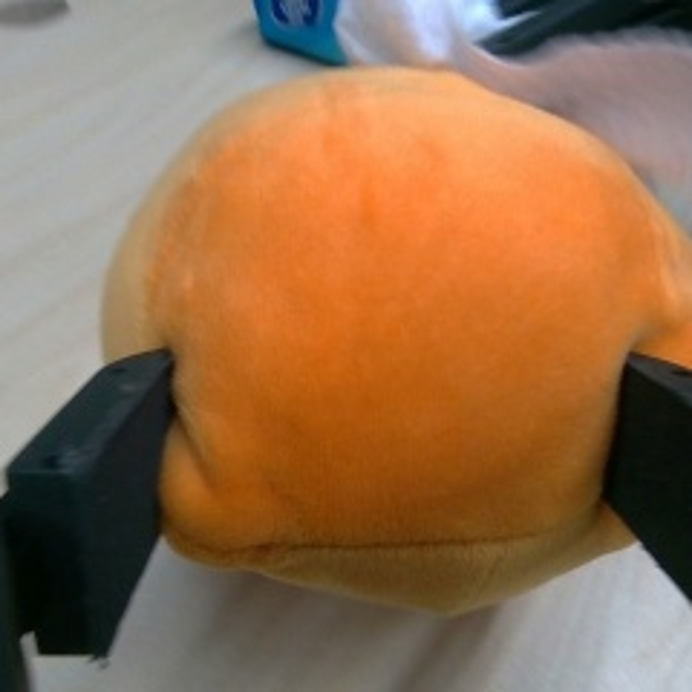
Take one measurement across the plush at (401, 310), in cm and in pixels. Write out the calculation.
Real size ≈ 8.8 cm
Endpoints: (308, 77), (515, 594)
Size in pixels = sqrt((515 - 308)^2 + (594 - 77)^2) = 557 px
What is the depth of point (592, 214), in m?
0.086
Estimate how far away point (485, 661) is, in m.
0.157
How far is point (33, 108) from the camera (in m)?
0.325
